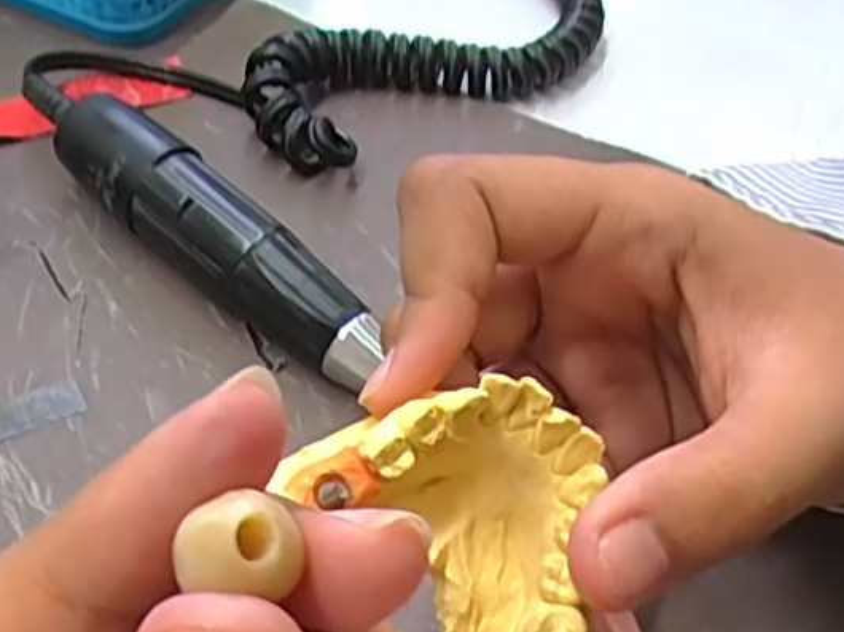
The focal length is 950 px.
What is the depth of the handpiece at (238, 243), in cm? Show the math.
Endpoints: (66, 110), (374, 370)
True span ≈ 10.9 cm
Span in the image = √((374 - 66)² + (370 - 110)²) = 403 px
Distance = focal length · true span / span in the image = 950 · 10.9 / 403 = 25.7 cm
